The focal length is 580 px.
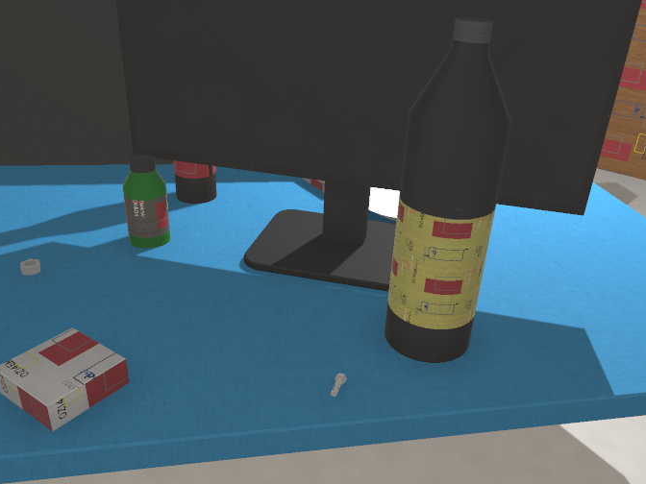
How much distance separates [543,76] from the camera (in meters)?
0.609

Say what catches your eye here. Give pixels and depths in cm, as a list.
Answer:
- box [62,377]: 48.9 cm
- monitor [357,102]: 67.1 cm
- bottle [447,200]: 48.8 cm
- nut [30,267]: 67.7 cm

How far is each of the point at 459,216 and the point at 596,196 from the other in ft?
1.968

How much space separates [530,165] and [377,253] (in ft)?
0.699

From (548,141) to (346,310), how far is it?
0.955 feet

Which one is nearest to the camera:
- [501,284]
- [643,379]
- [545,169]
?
[643,379]

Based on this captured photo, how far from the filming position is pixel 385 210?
87.5 cm

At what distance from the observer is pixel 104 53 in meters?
0.970

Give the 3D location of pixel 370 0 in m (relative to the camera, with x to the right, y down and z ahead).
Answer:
(0.051, -0.257, 0.619)

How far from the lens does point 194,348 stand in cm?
57.4

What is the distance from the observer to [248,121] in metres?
0.714

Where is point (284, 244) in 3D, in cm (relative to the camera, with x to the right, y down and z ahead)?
(-5.0, 0.3, 75.3)

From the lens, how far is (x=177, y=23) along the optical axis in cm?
68.2

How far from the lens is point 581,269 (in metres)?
0.746

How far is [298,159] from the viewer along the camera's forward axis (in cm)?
72.0

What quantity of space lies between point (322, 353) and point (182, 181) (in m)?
0.408

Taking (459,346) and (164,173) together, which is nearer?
(459,346)
